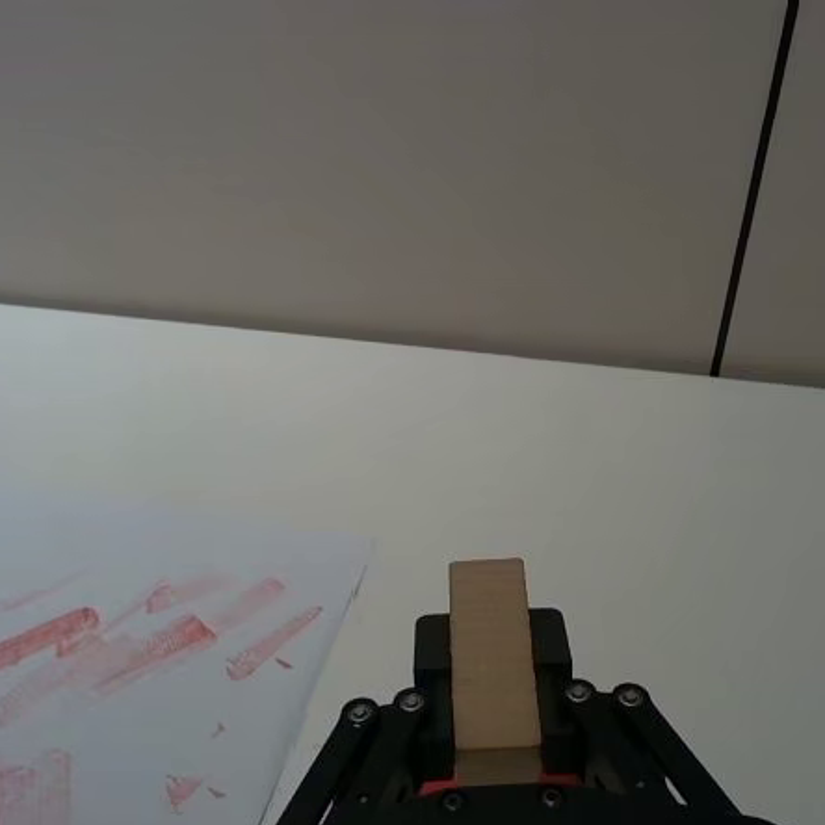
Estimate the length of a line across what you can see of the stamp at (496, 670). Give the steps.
Physical size: about 1.7 cm
Edge pixels: (451, 673), (535, 669)
Size in the image = sqrt((535 - 451)^2 + (673 - 669)^2) = 84 px
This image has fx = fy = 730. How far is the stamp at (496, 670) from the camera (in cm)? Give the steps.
Depth = focal length * physical size / size in the image = 730 * 1.7 / 84 = 14.8 cm
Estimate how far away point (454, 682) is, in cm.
15.0
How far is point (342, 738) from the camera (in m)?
0.137
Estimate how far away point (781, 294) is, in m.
0.346
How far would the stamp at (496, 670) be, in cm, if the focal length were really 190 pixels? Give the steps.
Depth = focal length * physical size / size in the image = 190 * 1.7 / 84 = 3.8 cm
